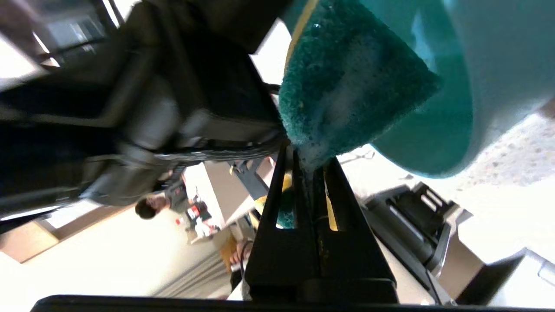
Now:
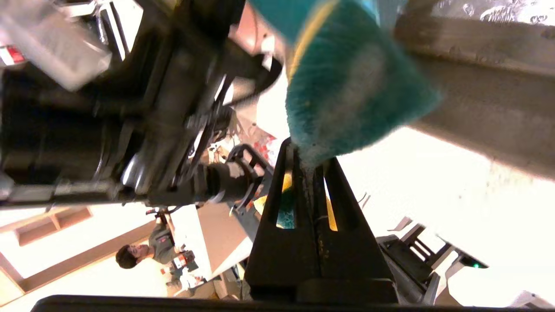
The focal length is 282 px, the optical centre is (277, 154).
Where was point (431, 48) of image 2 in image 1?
out of view
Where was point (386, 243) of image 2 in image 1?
[396, 196]
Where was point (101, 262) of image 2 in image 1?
[123, 212]
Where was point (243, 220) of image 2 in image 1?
[244, 178]
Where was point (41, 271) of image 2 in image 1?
[70, 222]
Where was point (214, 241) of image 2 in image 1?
[224, 192]
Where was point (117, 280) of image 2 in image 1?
[140, 228]
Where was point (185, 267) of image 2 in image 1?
[199, 217]
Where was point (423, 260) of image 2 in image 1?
[434, 209]
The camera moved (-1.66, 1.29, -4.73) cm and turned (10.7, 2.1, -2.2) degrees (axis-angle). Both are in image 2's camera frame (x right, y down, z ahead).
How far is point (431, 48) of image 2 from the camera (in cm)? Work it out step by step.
In image 1: out of view, so can't triangulate
Depth ~ 41.3 cm
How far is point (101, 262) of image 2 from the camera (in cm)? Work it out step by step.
In image 1: (123, 212)
Lens distortion: small
With the camera's turn undone = (123, 212) rotated by (-10.7, -2.1, 2.2) degrees = (97, 265)
Disparity in x = 97 - 101 = -4 px, too small to triangulate
Depth ~ 281.1 cm
